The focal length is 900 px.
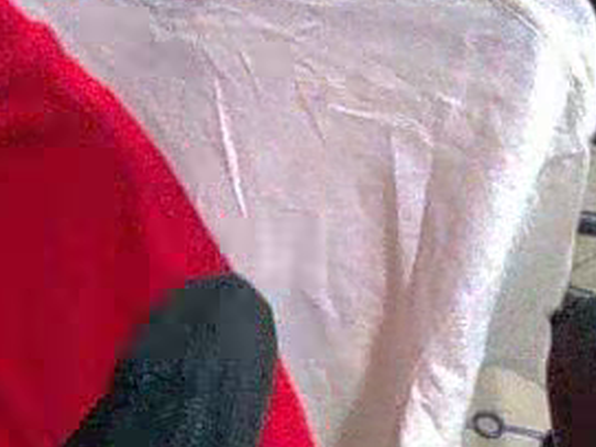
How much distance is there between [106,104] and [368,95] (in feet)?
0.393

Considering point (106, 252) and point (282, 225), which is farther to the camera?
point (282, 225)

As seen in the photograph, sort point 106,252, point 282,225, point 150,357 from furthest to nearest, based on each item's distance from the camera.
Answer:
1. point 282,225
2. point 106,252
3. point 150,357

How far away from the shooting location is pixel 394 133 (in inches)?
13.75

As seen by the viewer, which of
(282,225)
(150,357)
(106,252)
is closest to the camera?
(150,357)

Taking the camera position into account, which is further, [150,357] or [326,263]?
[326,263]

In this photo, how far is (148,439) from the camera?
0.069 metres

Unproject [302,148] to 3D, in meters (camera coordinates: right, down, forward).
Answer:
(0.002, -0.029, 0.359)

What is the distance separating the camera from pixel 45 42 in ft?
0.827

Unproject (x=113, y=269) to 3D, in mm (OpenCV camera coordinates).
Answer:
(-56, 14, 277)

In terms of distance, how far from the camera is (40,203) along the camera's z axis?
279mm

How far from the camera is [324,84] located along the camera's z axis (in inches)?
13.53

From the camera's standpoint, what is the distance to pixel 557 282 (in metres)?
0.384

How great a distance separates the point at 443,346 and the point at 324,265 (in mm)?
62

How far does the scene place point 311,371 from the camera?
0.418m

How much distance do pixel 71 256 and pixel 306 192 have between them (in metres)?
0.116

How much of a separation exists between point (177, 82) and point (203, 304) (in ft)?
0.876

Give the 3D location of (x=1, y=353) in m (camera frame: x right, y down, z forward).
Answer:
(-0.104, 0.046, 0.316)

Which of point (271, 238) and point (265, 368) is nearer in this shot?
point (265, 368)

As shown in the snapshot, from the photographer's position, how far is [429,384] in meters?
0.393

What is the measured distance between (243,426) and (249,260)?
12.19 inches

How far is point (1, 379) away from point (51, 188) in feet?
0.289

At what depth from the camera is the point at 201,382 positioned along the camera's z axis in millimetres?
76
